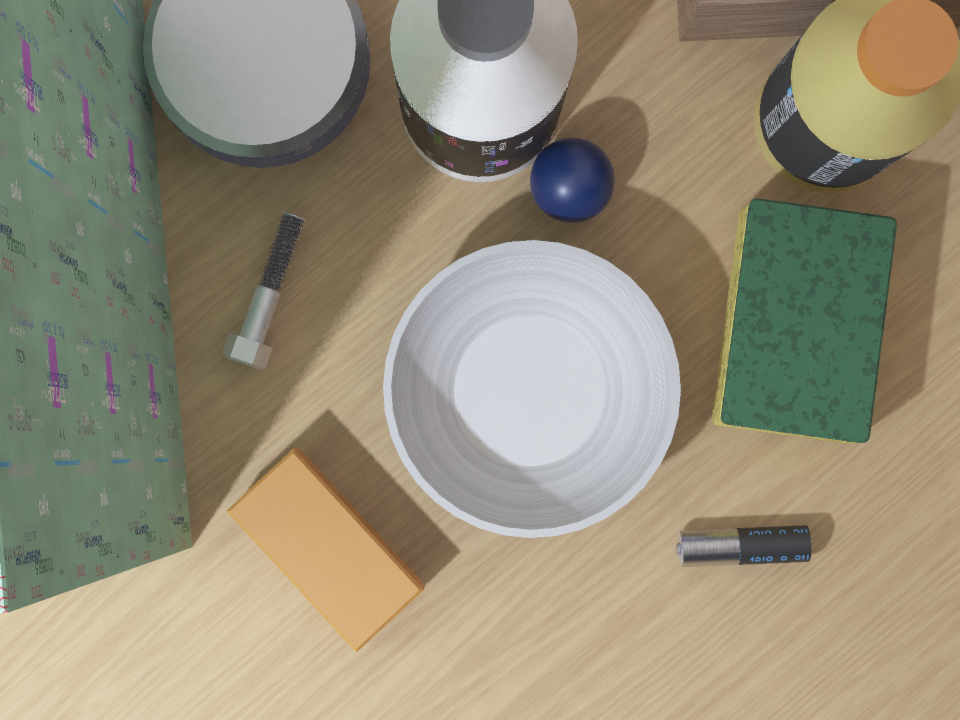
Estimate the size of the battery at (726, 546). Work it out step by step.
Actual size ≈ 5.2 cm
Opposite edges: (676, 549), (811, 543)
Apparent size = sqrt((811 - 676)^2 + (549 - 543)^2) = 135 px
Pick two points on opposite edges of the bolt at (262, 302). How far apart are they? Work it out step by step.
Actual size ≈ 6.1 cm
Opposite edges: (243, 363), (292, 214)
Apparent size = sqrt((292 - 243)^2 + (363 - 214)^2) = 157 px
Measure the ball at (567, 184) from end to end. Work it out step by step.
Actual size ≈ 3.2 cm
Opposite edges: (542, 210), (602, 150)
Apparent size = sqrt((602 - 542)^2 + (210 - 150)^2) = 85 px
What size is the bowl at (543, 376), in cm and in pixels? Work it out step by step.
Actual size ≈ 11.1 cm
Opposite edges: (427, 493), (636, 284)
Apparent size = sqrt((636 - 427)^2 + (493 - 284)^2) = 296 px
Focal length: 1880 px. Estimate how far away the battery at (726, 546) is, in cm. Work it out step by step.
Distance = focal length * actual size / apparent size = 1880 * 5.2 / 135 = 72.4 cm
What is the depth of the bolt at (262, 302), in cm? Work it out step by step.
Distance = focal length * actual size / apparent size = 1880 * 6.1 / 157 = 73.0 cm
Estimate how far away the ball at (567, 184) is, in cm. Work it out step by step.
Distance = focal length * actual size / apparent size = 1880 * 3.2 / 85 = 70.8 cm
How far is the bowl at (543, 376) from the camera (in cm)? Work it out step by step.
Distance = focal length * actual size / apparent size = 1880 * 11.1 / 296 = 70.5 cm
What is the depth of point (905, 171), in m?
0.745
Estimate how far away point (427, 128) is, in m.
0.659
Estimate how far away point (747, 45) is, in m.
0.747
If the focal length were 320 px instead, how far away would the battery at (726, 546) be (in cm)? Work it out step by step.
Distance = focal length * actual size / apparent size = 320 * 5.2 / 135 = 12.3 cm
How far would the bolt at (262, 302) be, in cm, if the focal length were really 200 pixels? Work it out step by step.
Distance = focal length * actual size / apparent size = 200 * 6.1 / 157 = 7.8 cm
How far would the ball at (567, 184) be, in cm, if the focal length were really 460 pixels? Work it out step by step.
Distance = focal length * actual size / apparent size = 460 * 3.2 / 85 = 17.3 cm
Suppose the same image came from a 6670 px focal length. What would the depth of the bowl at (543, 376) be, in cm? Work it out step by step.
Distance = focal length * actual size / apparent size = 6670 * 11.1 / 296 = 250.1 cm
